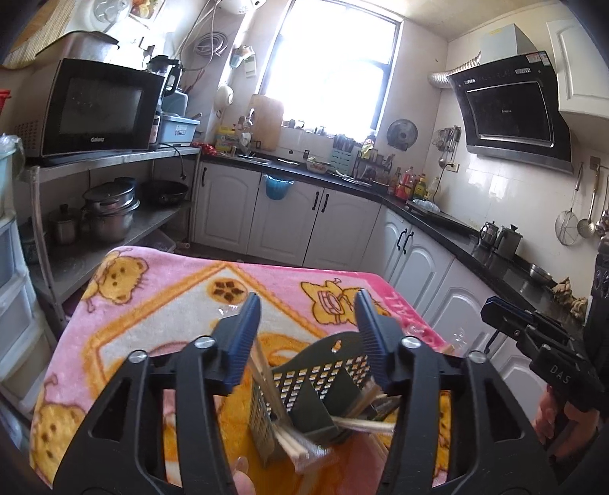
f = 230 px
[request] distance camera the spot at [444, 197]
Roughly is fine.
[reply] 163 centimetres
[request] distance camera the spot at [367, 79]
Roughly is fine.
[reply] 178 centimetres
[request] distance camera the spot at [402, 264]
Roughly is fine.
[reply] 117 centimetres
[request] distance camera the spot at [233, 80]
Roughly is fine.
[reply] 161 centimetres
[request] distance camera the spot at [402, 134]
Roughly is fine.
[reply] 184 centimetres
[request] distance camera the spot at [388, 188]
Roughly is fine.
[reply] 183 centimetres
